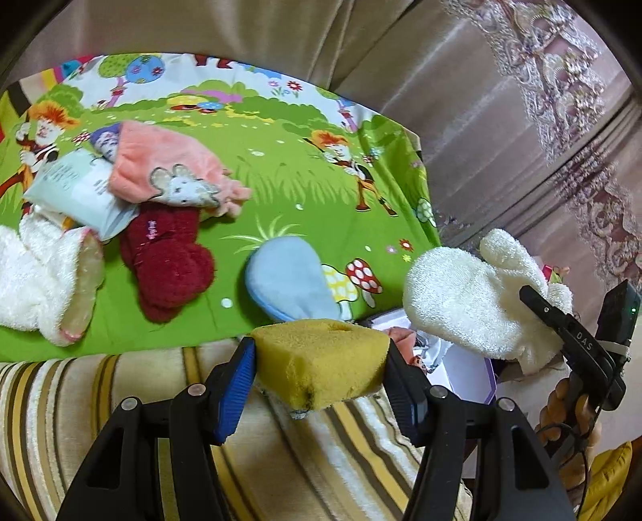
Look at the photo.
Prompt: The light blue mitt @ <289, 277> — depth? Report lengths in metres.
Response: 0.232 metres

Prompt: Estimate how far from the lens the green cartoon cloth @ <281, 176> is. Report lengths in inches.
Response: 14.0 inches

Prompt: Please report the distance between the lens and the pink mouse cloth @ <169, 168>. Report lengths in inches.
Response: 7.0 inches

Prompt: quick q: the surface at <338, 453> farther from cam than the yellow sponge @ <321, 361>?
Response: yes

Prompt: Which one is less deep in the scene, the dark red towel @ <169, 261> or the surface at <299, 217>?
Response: the dark red towel @ <169, 261>

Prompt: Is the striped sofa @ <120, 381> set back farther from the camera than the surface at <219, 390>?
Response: yes

